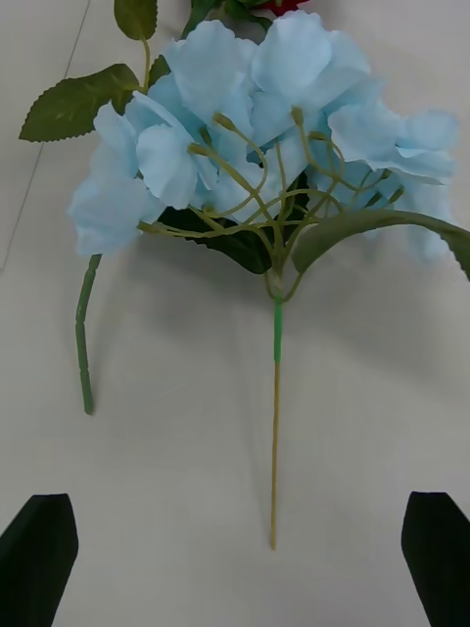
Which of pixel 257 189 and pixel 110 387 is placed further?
pixel 110 387

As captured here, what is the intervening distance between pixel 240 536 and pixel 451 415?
15.0cm

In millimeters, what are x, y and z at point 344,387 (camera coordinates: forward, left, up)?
(228, -68, -43)

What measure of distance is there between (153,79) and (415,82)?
142 millimetres

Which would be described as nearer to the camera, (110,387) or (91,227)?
(91,227)

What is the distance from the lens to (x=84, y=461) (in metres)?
0.25

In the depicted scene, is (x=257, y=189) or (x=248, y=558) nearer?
(x=257, y=189)

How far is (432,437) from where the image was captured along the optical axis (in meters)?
0.23

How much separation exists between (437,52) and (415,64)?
12 mm

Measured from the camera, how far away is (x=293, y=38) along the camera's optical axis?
0.15 meters

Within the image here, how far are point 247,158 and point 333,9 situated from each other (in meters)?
0.11

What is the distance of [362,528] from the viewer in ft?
0.78

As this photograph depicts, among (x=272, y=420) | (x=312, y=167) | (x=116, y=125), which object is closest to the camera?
(x=116, y=125)

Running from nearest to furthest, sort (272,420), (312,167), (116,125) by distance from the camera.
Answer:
(116,125) → (312,167) → (272,420)

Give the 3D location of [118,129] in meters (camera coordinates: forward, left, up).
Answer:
(0.134, 0.039, 0.065)

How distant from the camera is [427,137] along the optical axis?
164mm

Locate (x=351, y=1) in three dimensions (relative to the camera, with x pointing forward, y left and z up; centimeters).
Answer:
(20.5, -6.5, 16.9)

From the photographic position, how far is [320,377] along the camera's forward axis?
22.8cm

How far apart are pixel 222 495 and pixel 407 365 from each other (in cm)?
13.8

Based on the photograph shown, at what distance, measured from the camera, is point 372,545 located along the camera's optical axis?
0.24 meters

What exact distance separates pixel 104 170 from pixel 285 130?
0.269 ft

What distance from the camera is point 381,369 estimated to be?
8.86 inches

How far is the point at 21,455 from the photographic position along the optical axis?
9.84 inches
